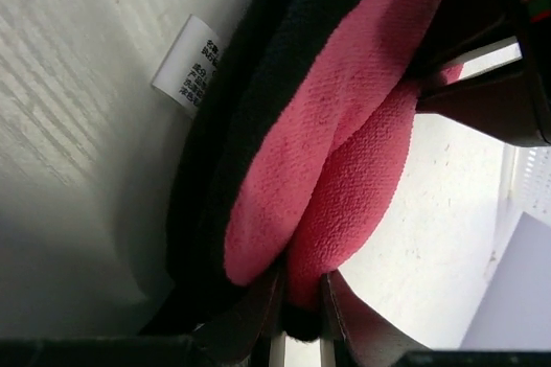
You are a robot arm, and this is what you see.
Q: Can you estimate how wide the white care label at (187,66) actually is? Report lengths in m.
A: Around 0.013m
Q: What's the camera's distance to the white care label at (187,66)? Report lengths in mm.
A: Around 101mm
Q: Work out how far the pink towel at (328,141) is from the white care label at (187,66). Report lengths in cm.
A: Around 4.2cm
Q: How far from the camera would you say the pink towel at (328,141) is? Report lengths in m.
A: Around 0.117m
